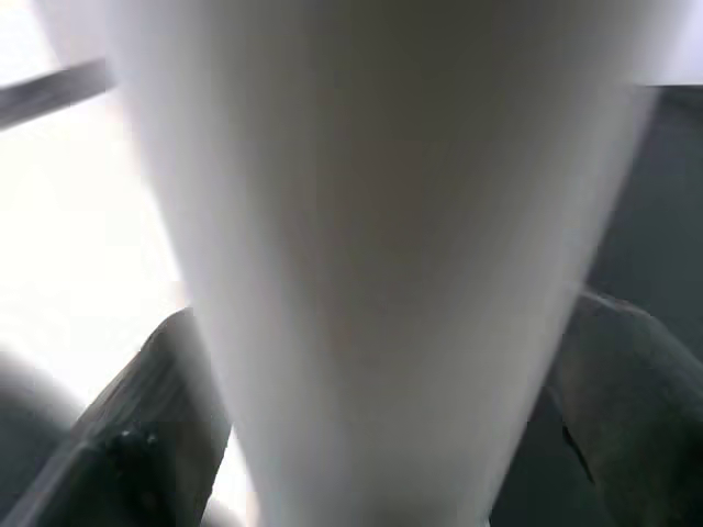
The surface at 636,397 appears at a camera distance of 2.6 inches.
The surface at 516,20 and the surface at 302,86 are 1.8 inches apart.
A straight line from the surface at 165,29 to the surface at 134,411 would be 2.5 inches long.
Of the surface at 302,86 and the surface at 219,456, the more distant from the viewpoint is the surface at 219,456.
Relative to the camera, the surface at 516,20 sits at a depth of 2.7 inches.
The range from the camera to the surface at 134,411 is 2.5 inches.
